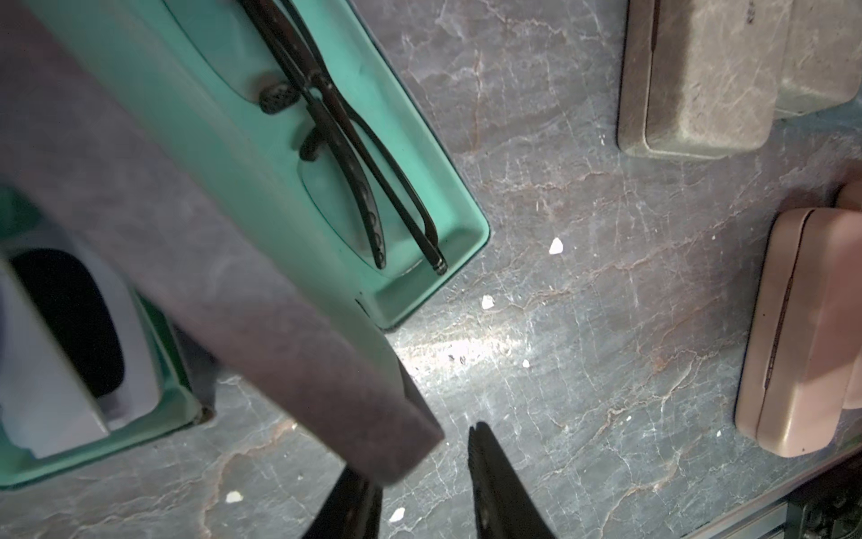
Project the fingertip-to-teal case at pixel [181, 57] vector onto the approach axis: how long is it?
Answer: 2.4 inches or so.
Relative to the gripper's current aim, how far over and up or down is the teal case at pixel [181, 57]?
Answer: 3.4 inches to the left and 4.0 inches up to line up with the teal case at pixel [181, 57].
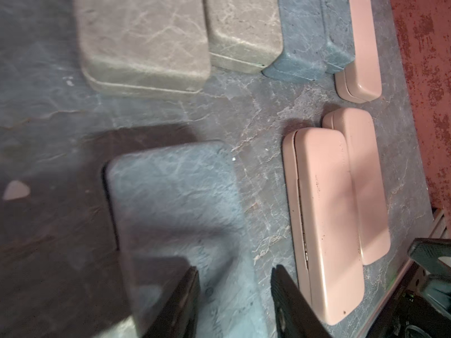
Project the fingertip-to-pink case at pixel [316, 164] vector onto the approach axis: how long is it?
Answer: 3.5 inches or so.
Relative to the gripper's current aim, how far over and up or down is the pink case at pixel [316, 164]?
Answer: 2.8 inches to the right and 0.6 inches up to line up with the pink case at pixel [316, 164].
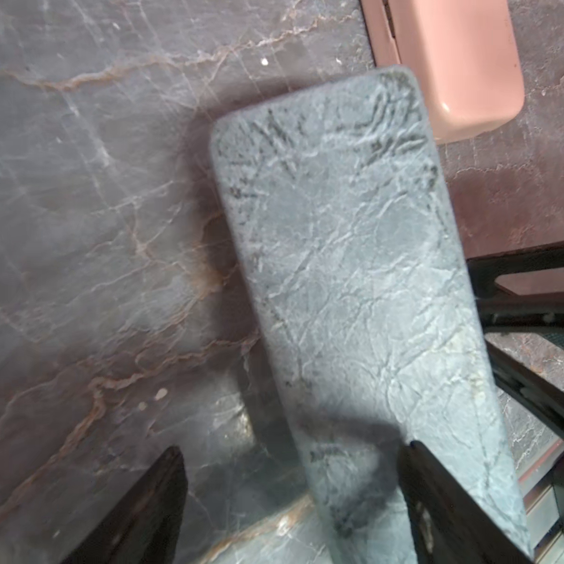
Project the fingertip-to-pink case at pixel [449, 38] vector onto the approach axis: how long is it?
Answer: 4.1 inches or so.
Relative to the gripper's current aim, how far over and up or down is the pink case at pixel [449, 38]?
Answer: 2.7 inches to the right and 4.5 inches up to line up with the pink case at pixel [449, 38].
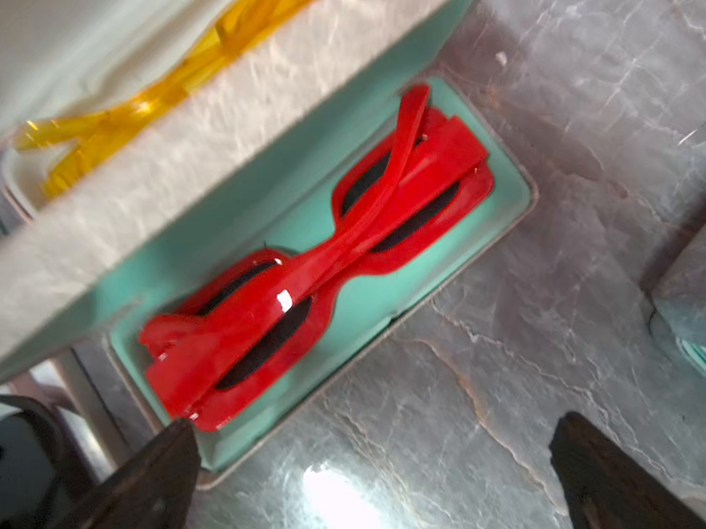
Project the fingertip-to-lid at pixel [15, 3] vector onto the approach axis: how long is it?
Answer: 2.9 inches or so.
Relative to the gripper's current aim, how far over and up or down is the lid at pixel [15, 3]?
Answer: 4.6 inches to the left and 3.8 inches up to line up with the lid at pixel [15, 3].
